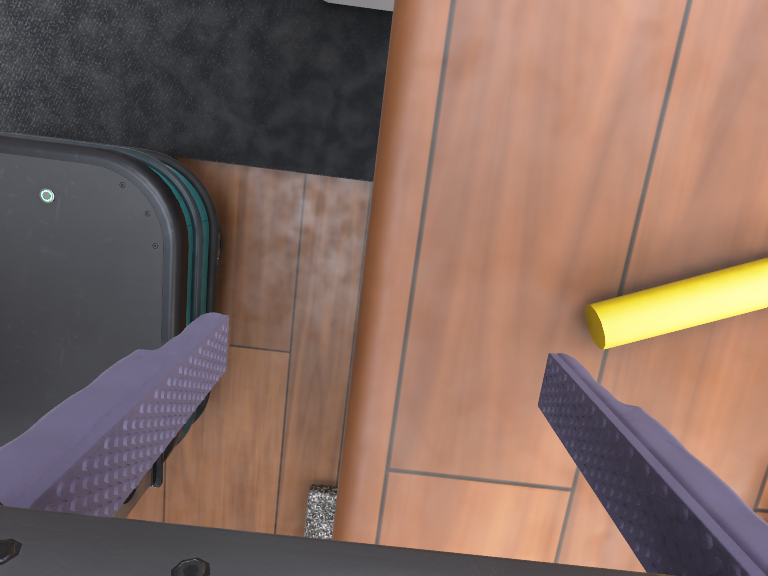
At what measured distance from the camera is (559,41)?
0.219 meters

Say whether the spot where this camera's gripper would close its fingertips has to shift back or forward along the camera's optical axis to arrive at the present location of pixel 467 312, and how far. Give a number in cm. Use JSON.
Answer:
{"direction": "forward", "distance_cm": 4.1}

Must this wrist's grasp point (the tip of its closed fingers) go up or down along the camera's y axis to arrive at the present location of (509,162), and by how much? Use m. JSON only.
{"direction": "up", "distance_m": 0.087}

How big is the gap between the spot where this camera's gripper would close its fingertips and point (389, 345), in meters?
0.045

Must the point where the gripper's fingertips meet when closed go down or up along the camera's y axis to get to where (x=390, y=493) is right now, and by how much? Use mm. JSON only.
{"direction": "down", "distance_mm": 80}

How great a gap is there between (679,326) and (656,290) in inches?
0.74

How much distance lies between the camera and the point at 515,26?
0.714ft

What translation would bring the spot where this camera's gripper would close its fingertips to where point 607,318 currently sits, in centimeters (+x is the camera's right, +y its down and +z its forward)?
(9.9, -1.6, 2.1)

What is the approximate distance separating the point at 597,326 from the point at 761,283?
71 millimetres

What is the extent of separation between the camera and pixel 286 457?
1.136m

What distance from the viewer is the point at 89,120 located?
3.141ft

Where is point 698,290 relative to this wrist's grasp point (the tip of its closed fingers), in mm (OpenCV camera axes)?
(139, -29, 19)

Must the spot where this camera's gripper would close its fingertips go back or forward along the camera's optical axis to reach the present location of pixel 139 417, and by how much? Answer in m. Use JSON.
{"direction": "back", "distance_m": 0.078}

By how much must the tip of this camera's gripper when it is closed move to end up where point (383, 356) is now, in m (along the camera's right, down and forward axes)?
(-0.001, 0.004, 0.046)

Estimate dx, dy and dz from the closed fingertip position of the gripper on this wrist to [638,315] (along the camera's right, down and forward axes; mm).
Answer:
(113, -18, 20)

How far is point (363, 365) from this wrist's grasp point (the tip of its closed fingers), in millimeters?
53

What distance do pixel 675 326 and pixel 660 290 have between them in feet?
0.057

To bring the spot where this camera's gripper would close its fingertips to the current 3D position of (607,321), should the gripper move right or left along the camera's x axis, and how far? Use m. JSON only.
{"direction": "right", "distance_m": 0.099}

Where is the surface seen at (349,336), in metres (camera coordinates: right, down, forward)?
(-0.073, 0.103, 1.070)

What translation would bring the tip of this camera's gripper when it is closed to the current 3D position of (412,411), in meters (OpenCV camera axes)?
(0.013, 0.033, 0.053)
